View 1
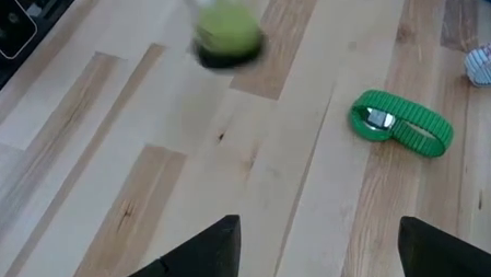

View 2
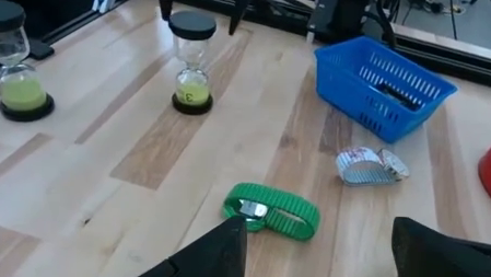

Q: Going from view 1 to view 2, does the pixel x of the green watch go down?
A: yes
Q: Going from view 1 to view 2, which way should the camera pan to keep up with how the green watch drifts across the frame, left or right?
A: left
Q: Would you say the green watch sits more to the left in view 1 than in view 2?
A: no
